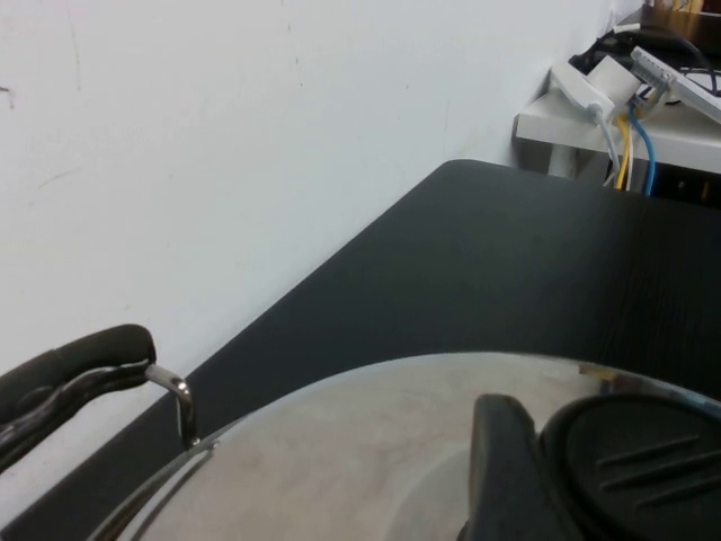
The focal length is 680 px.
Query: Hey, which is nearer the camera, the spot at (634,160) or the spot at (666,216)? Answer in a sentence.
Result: The spot at (634,160) and the spot at (666,216) differ in depth, and the closer of them is the spot at (666,216).
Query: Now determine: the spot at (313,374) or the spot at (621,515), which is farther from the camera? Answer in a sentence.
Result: Of the two, the spot at (313,374) and the spot at (621,515), the farther is the spot at (313,374).
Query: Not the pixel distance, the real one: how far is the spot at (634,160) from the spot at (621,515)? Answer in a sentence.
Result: A string stretched from the spot at (634,160) to the spot at (621,515) would measure 32.2 inches.
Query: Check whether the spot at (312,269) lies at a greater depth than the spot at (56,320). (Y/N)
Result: Y
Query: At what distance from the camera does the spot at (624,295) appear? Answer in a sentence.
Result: The estimated depth of the spot at (624,295) from the camera is 19.6 inches.
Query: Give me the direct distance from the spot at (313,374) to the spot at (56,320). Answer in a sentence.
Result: Taking depth into account, the spot at (313,374) and the spot at (56,320) are 5.9 inches apart.
